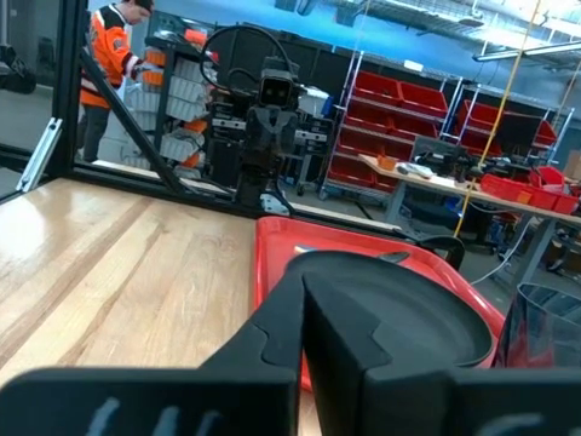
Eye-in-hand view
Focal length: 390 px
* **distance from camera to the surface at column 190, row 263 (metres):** 0.50
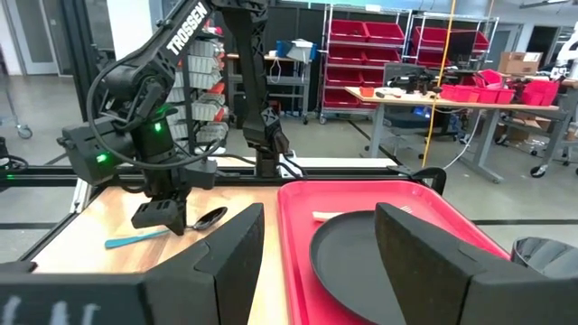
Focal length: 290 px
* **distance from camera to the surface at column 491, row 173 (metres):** 2.60
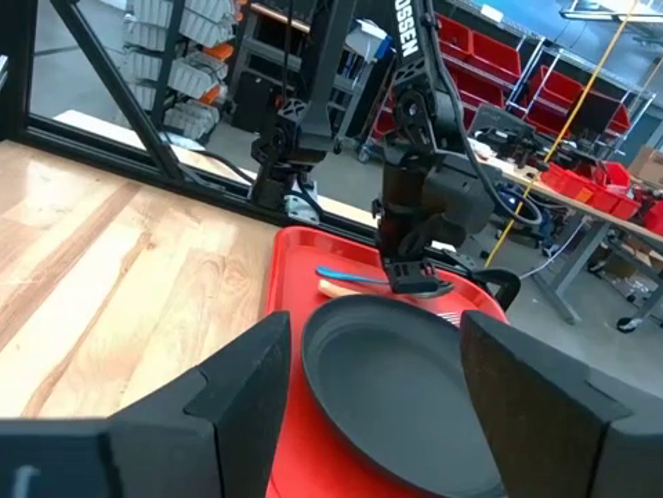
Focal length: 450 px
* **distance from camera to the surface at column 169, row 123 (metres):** 2.52
